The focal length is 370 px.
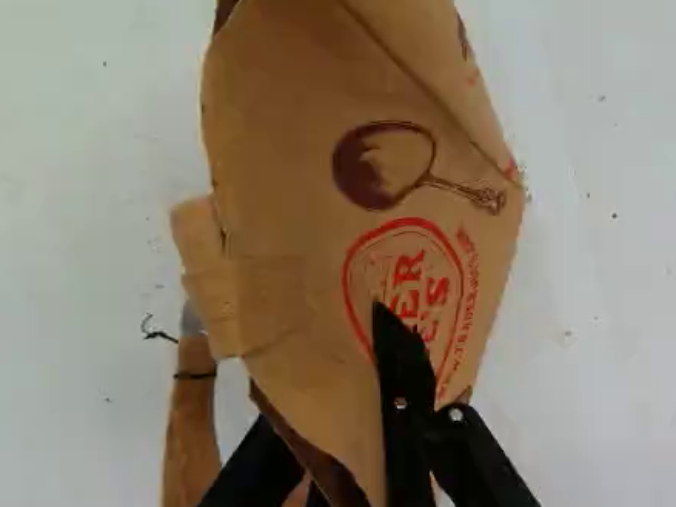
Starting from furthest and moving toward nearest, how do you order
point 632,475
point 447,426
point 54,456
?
point 54,456 → point 632,475 → point 447,426

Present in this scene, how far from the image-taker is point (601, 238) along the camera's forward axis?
373 mm

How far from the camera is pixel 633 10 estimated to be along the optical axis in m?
0.372

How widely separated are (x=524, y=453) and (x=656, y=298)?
22.2 centimetres

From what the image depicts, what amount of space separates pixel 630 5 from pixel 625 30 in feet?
0.094

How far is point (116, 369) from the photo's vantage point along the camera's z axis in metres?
0.417

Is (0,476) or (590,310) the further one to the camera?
(0,476)

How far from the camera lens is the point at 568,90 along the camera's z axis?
1.239 feet

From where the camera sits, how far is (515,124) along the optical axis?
1.256 feet

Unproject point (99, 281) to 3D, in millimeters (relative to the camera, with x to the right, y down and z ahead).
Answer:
(-257, 30, 420)

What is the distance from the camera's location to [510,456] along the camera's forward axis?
0.380 m

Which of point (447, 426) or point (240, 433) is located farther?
point (240, 433)

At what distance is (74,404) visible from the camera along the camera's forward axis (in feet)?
1.379

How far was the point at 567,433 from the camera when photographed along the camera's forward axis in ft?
1.228

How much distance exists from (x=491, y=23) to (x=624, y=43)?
14.8 cm

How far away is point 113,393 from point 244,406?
0.469 feet

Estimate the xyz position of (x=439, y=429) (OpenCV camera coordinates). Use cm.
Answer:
(3.4, 5.8, 11.9)

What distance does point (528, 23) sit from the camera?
38.2cm

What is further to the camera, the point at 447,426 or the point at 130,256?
the point at 130,256

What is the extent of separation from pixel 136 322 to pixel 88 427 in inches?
4.97

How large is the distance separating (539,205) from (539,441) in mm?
255

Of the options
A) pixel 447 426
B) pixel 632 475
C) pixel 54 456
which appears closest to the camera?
pixel 447 426

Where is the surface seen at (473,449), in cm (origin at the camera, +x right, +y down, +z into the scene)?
(4.1, 5.9, 10.8)
